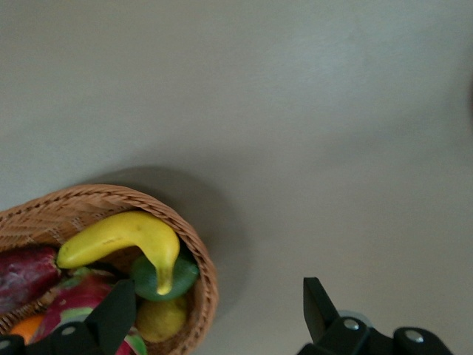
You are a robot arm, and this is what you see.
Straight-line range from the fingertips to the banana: 16.5 centimetres.
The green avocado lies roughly 15.2 centimetres from the fingertips.
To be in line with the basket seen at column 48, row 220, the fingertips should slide 20.3 centimetres left.
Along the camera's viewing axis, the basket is 32.1 centimetres out.
